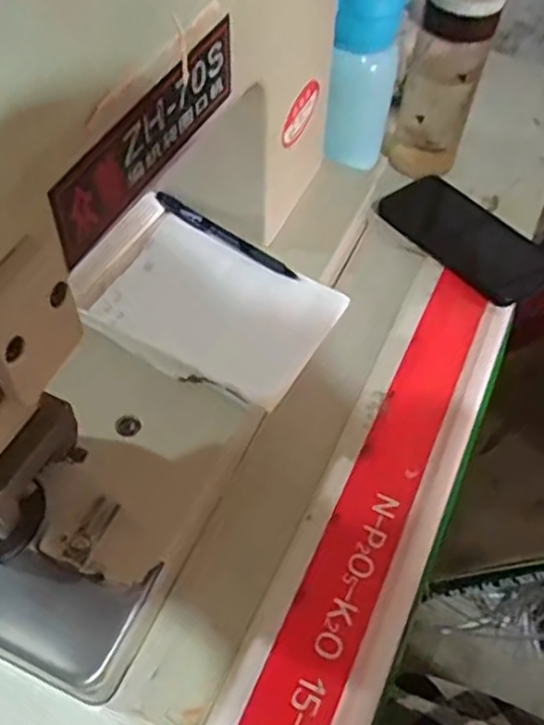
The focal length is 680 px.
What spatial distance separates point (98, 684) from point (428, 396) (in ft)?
1.095

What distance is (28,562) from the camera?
15.62 inches

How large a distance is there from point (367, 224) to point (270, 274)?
0.563 ft

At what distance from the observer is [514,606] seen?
3.611ft

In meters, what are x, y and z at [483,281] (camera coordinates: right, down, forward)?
(0.303, -0.114, 1.003)

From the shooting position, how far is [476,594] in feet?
3.636

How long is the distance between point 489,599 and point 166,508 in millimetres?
856

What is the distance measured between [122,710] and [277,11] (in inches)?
20.54

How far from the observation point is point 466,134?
750 mm

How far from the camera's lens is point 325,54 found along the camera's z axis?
0.560 m

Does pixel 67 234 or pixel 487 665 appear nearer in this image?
pixel 67 234

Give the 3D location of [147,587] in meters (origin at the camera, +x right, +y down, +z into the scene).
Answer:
(-0.075, 0.136, 0.394)

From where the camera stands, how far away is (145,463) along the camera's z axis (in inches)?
17.37

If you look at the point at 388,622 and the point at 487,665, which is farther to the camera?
the point at 487,665

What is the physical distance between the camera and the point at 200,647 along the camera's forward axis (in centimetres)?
41.6

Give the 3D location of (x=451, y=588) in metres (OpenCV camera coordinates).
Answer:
(0.299, 0.379, 1.115)

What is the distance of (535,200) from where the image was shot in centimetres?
79.1

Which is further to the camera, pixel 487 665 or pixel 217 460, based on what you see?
pixel 487 665

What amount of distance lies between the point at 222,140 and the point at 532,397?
0.728 metres

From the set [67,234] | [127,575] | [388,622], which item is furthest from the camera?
[388,622]

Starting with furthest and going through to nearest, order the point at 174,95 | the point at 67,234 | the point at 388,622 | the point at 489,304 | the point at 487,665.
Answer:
the point at 487,665 > the point at 489,304 > the point at 388,622 > the point at 174,95 > the point at 67,234

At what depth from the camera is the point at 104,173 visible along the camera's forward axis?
320 millimetres

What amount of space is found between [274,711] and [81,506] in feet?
0.577
